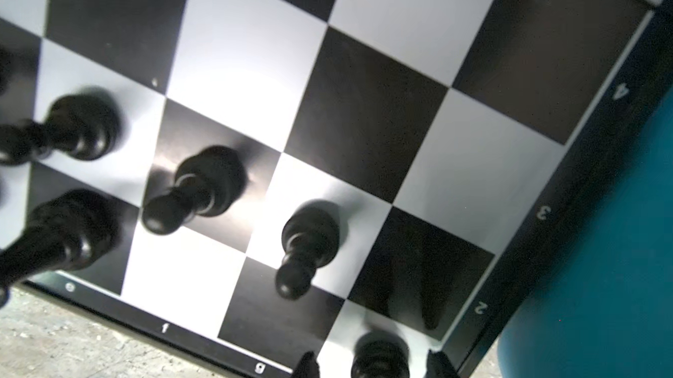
Q: Compared with the left side of the image, does the right side show less or more of the black chessman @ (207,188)?
A: less
Q: Which side edge of the image does the pawn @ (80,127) manage to be nearer to than the black chessman, left or right?
A: left
Q: Trimming the image from the top edge downward, which of the black chessman or the pawn stays visible longer?
A: the black chessman
Q: In a left-to-right mirrored copy of this picture, which half holds the pawn: right or left?
A: right
